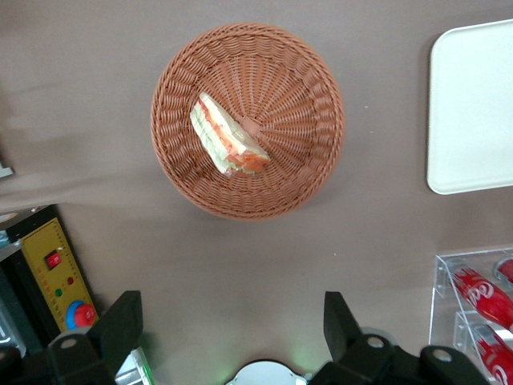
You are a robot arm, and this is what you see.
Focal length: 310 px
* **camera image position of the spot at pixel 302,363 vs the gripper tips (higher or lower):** Lower.
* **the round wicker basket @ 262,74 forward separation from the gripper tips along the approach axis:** 35.5 centimetres.
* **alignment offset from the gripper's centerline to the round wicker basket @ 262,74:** Right 2.0 centimetres / up 18.7 centimetres.
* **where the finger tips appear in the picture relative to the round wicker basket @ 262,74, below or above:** Below.
